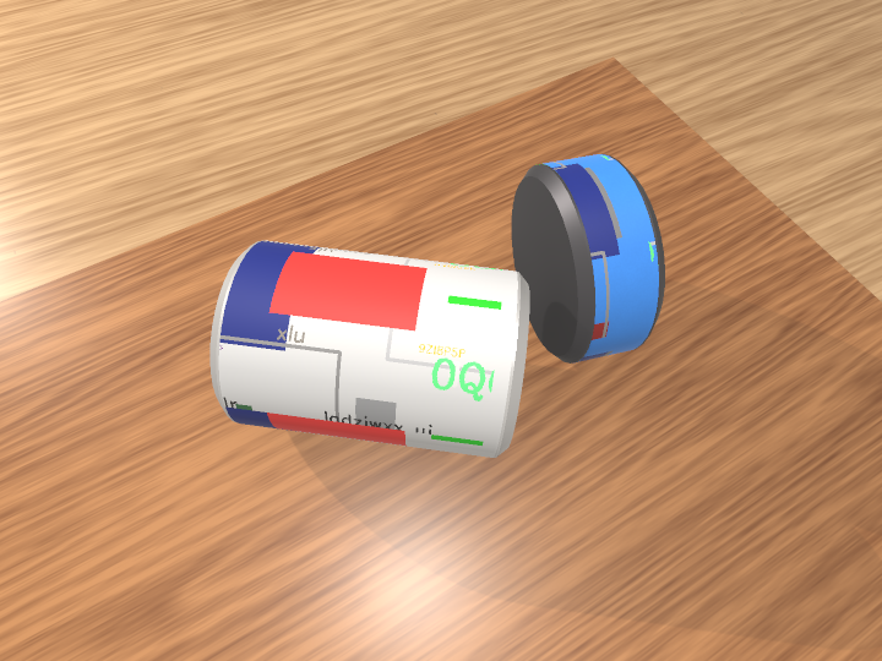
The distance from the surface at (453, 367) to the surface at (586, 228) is 7 cm.
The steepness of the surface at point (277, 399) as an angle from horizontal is 64°.
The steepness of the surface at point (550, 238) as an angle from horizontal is 90°.
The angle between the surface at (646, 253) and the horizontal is 34°.
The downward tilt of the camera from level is 61°.
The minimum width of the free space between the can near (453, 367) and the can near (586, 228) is 1 cm.
